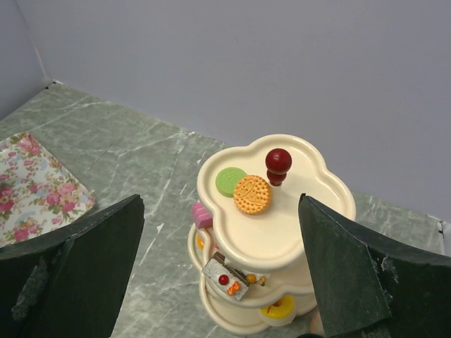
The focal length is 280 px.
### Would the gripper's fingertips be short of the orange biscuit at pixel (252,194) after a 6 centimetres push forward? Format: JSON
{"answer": true}

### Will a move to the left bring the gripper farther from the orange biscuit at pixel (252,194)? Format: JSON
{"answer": true}

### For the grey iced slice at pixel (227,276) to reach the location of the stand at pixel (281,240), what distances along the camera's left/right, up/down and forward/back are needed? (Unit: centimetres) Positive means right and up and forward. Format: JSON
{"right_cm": 6.3, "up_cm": 5.9, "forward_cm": -4.2}

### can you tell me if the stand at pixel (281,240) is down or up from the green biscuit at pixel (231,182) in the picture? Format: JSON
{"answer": "down"}

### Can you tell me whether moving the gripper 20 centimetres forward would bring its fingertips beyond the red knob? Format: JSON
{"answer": true}

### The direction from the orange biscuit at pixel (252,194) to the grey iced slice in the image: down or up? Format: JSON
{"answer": "down"}

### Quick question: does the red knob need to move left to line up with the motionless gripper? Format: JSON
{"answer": true}

